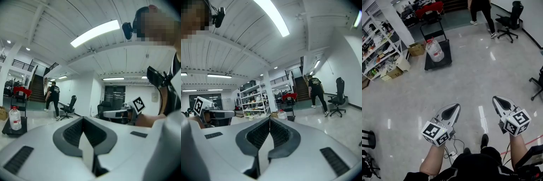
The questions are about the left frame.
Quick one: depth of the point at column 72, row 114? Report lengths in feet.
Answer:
9.8ft.
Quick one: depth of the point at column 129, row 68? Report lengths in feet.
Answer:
7.8ft.
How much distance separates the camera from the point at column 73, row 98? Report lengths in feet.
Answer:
7.3ft.
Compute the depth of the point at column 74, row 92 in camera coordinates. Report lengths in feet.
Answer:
11.7ft.
